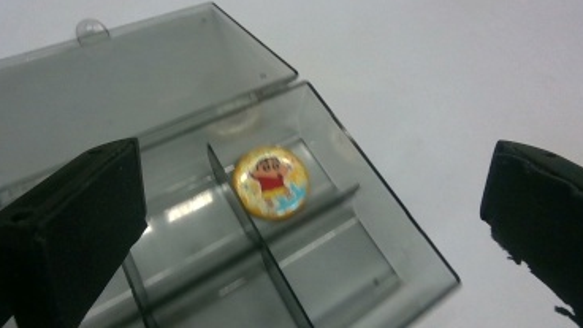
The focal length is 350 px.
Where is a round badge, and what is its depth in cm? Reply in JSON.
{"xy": [270, 173], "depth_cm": 20.2}
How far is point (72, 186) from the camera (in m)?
0.06
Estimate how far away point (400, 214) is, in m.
0.21
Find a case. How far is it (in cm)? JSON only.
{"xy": [171, 80], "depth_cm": 23.5}
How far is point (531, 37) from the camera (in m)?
0.31
